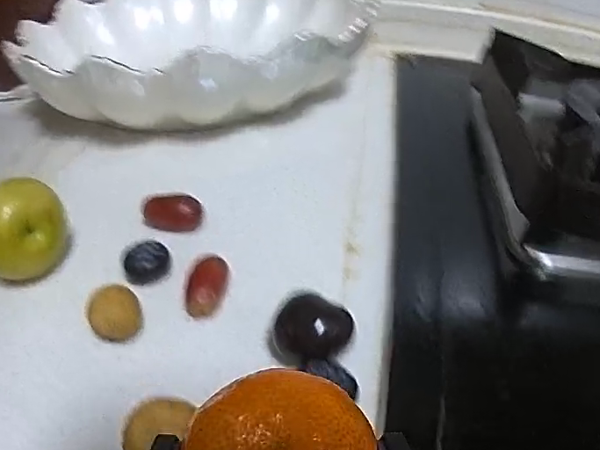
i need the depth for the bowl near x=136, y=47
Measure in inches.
18 inches

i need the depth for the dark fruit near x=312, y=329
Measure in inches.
8 inches

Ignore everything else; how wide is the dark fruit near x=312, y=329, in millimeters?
30 millimeters

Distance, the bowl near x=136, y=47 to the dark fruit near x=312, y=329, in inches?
15 inches

